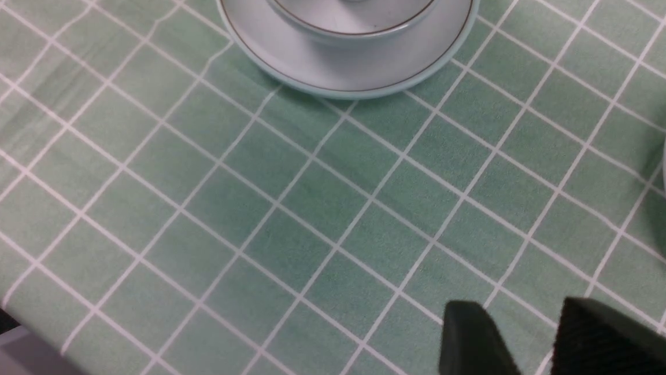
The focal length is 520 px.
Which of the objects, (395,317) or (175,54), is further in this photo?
(175,54)

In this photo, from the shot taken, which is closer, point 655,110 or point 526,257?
point 526,257

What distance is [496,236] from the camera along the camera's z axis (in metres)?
0.343

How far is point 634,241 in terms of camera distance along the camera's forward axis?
0.346 meters

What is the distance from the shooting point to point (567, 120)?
0.368 meters

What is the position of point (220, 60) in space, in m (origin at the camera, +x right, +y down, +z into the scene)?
(-0.078, -0.088, 0.369)

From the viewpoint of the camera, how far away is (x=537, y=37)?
385 millimetres

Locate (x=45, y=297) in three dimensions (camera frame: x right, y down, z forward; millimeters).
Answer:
(-176, 67, 321)

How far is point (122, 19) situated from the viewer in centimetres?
37.5

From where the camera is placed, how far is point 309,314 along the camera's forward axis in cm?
32.4

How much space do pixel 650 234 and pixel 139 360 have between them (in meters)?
0.335

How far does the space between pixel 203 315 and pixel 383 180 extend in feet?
0.473

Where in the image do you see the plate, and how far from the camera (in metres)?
[350,81], 0.357 metres

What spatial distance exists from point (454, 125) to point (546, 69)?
8.1 cm

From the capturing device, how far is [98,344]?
1.032 feet

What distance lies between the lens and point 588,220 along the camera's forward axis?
349mm

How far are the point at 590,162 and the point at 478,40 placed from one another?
11.5 cm
